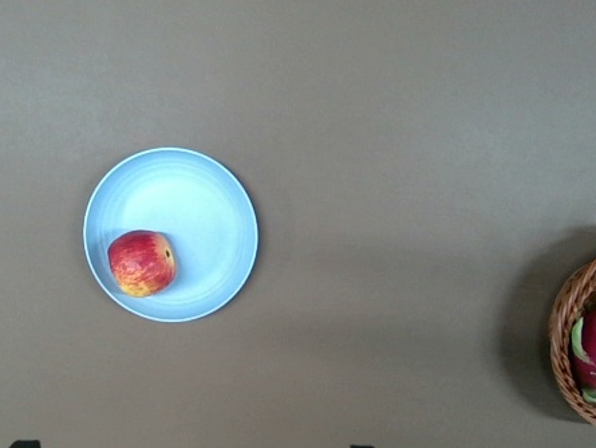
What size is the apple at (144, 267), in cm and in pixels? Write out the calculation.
Actual size ≈ 7.3 cm
Edge pixels: (127, 232), (157, 292)
Size in pixels = sqrt((157 - 127)^2 + (292 - 232)^2) = 67 px
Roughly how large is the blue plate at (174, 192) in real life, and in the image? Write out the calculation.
Actual size ≈ 20.0 cm
Edge pixels: (108, 172), (232, 296)
Size in pixels = sqrt((232 - 108)^2 + (296 - 172)^2) = 175 px
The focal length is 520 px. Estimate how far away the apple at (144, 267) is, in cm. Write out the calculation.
Depth = focal length * actual size / size in pixels = 520 * 7.3 / 67 = 56.7 cm
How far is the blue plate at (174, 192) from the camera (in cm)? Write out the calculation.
Depth = focal length * actual size / size in pixels = 520 * 20.0 / 175 = 59.4 cm
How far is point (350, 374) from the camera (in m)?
0.650
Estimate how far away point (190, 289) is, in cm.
62.1
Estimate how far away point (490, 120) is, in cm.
58.8
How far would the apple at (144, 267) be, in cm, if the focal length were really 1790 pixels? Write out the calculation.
Depth = focal length * actual size / size in pixels = 1790 * 7.3 / 67 = 195.0 cm
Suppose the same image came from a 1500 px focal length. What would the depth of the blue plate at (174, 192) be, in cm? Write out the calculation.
Depth = focal length * actual size / size in pixels = 1500 * 20.0 / 175 = 171.4 cm
